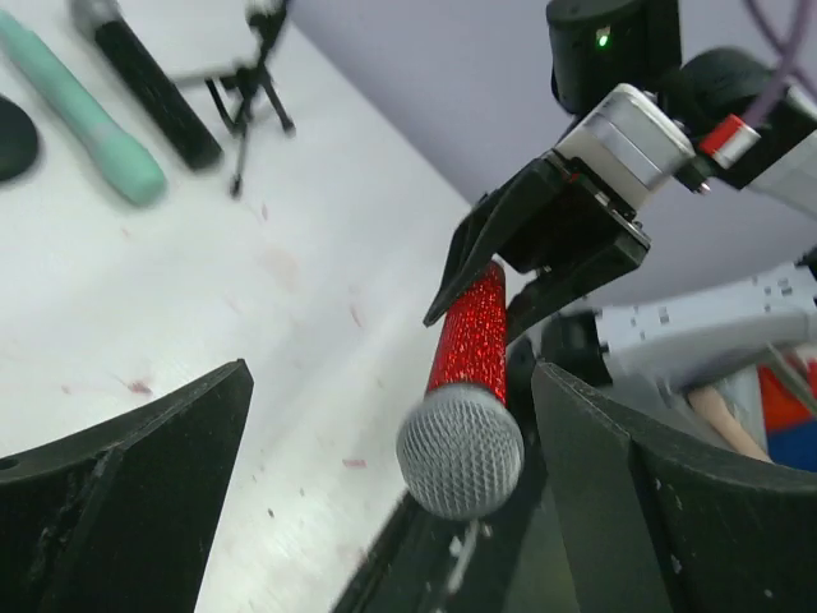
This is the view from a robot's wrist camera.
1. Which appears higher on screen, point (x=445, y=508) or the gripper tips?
The gripper tips are higher in the picture.
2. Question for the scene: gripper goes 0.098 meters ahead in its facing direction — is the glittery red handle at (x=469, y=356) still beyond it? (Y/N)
N
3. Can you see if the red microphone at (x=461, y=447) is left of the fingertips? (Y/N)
N
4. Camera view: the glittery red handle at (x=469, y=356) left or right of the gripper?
Right, no doubt.
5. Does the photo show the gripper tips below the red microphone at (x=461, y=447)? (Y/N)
N.
